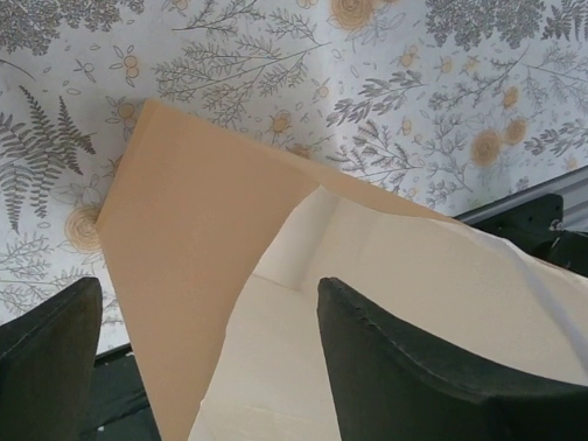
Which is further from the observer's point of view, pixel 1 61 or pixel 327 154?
pixel 327 154

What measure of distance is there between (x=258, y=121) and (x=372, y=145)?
12.2 cm

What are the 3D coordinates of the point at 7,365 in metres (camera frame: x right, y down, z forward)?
(-0.046, 0.024, 0.075)

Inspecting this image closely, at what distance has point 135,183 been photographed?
333 millimetres

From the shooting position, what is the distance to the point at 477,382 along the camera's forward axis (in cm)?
7.4

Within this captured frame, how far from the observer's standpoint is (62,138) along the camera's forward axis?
0.358 metres

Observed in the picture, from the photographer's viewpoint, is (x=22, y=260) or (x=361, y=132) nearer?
(x=22, y=260)

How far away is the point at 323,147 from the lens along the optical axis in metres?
0.467

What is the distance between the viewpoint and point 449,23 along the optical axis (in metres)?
0.491

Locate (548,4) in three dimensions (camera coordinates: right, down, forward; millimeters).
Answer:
(251, -217, 538)

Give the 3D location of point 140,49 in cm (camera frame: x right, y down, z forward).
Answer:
(-11.6, -13.0, 36.7)

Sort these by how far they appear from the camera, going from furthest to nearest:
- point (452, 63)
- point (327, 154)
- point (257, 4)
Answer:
point (452, 63) > point (327, 154) > point (257, 4)

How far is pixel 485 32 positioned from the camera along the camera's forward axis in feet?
1.682

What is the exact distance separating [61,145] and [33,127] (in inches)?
0.93

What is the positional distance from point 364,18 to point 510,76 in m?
0.187

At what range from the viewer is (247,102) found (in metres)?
0.420

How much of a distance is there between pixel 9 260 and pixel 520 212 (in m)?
0.528

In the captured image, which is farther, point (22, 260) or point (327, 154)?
point (327, 154)

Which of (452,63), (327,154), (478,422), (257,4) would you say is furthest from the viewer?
(452,63)

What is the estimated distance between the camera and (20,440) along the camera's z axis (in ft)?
0.260

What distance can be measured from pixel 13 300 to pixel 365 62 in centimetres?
36.4

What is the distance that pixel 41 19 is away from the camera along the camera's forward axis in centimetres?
32.9

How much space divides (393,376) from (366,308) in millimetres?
30
